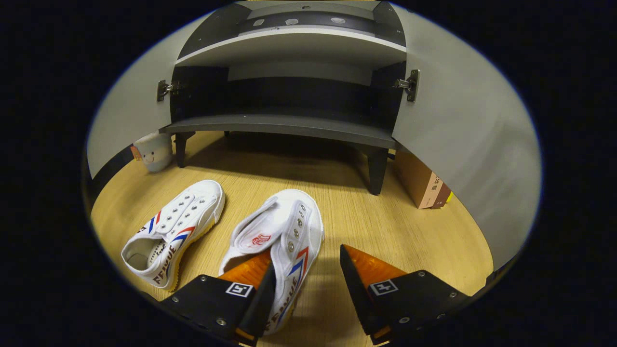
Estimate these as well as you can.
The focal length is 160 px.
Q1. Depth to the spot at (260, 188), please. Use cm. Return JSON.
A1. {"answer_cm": 27.7}

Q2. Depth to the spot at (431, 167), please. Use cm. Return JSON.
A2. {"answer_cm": 12.5}

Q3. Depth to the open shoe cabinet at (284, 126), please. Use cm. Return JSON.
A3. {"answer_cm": 21.1}

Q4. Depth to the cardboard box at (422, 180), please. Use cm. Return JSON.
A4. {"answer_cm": 24.7}

